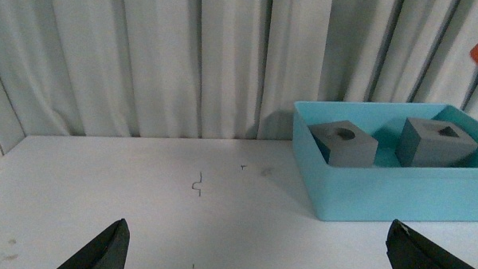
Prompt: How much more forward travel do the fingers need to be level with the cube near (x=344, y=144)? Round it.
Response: Approximately 37cm.

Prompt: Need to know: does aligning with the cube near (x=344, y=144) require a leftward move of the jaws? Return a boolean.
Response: false

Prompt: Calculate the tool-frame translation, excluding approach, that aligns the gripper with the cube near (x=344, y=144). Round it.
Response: 18cm right / 16cm down.

